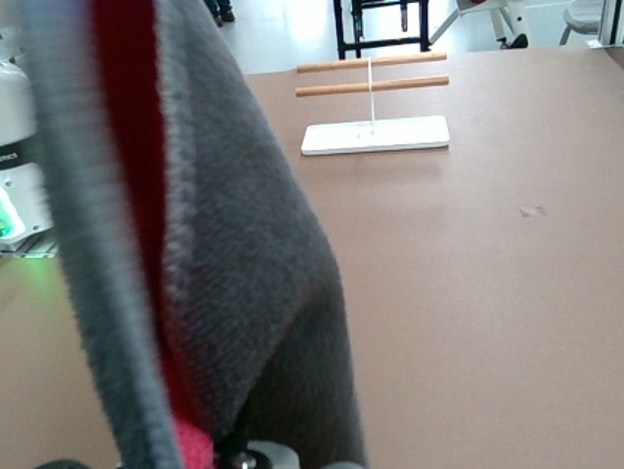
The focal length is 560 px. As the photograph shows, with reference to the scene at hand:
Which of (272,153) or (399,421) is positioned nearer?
(272,153)

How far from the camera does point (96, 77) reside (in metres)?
0.097

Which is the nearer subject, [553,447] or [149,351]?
[149,351]

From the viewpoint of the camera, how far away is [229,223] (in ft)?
0.406

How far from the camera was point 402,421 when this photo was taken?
0.486 meters

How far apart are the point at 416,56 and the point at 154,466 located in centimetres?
94.6

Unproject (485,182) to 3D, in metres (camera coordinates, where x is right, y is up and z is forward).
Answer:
(0.237, 0.072, 0.800)

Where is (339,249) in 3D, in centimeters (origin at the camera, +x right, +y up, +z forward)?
(3.3, -1.8, 70.6)

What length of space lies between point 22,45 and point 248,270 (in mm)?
65

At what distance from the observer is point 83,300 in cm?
9.7

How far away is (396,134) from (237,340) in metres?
0.857

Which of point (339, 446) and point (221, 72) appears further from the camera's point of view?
point (339, 446)

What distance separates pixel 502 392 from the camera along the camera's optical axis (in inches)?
19.78

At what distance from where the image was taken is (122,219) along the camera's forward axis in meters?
0.101

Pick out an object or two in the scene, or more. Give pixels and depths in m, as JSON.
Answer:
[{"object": "cloth", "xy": [226, 214], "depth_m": 0.123}]

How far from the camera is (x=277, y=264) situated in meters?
0.134

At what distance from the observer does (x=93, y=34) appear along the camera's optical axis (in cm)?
9.6

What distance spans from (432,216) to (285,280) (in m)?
0.632
